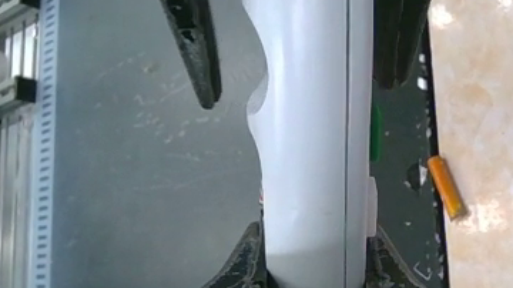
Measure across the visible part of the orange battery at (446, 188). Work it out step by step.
Actual size ≈ 4.3 cm
Edges: (433, 157), (459, 217)
Apparent size = √((459 − 433)² + (217 − 157)²) = 65 px
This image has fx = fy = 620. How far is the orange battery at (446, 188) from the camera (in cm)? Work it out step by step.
Distance from the camera = focal length × actual size ÷ apparent size = 620 × 4.3 ÷ 65 = 41.0 cm
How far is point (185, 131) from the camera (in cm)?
56.5
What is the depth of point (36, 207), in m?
0.705
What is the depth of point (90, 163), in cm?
65.0
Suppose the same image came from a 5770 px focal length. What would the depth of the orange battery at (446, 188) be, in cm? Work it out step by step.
Distance from the camera = focal length × actual size ÷ apparent size = 5770 × 4.3 ÷ 65 = 381.7 cm
